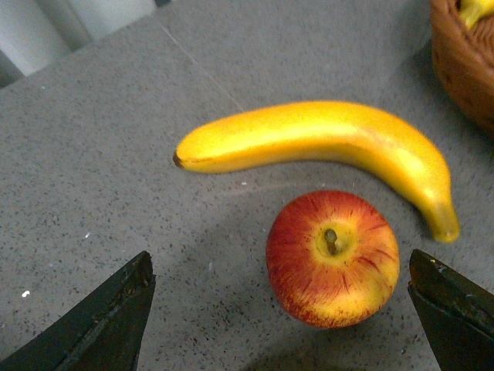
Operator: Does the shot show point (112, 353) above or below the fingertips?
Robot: Point (112, 353) appears below the fingertips in the shot.
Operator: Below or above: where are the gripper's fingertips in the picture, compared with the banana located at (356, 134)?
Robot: The gripper's fingertips appear below the banana located at (356, 134) in the picture.
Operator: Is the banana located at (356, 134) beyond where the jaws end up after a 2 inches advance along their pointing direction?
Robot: Yep
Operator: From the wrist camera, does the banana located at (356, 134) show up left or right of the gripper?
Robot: right
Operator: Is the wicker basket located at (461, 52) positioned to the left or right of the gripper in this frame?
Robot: I'd say right.
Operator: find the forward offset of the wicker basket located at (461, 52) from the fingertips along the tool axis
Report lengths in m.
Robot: 0.127 metres more.
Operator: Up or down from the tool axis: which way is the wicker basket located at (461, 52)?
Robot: Go up.
